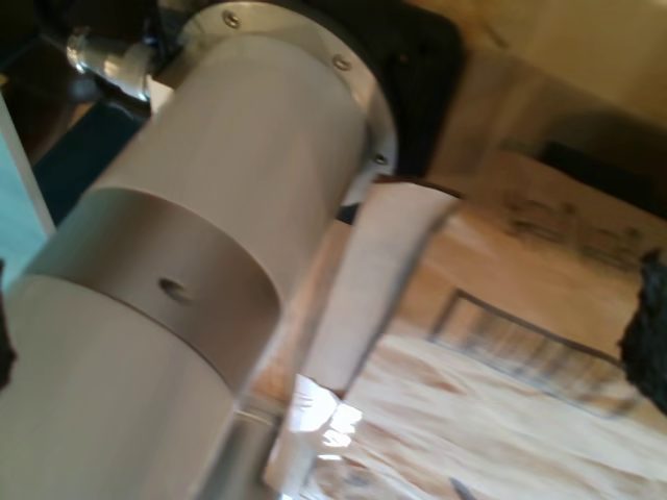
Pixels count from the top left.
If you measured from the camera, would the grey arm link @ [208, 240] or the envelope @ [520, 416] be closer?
The grey arm link is nearer the lens.
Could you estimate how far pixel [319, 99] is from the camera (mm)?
Estimated at 267 mm.
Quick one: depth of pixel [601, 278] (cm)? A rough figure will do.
Looks like 22 cm.
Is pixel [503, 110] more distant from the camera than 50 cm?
no
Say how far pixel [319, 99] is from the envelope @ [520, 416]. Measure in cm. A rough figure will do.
Close to 17 cm.
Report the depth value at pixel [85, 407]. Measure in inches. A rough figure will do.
I'd say 7 in.
